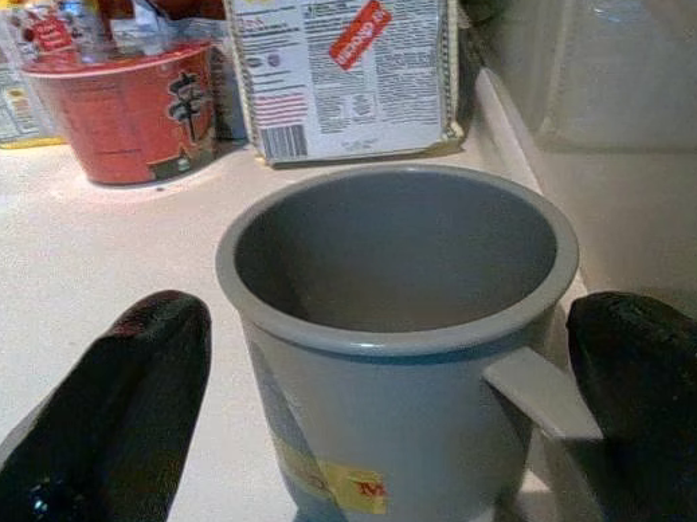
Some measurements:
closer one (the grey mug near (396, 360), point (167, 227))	the grey mug near (396, 360)
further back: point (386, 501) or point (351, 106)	point (351, 106)
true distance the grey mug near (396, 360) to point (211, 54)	34 cm
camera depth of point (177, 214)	33 cm
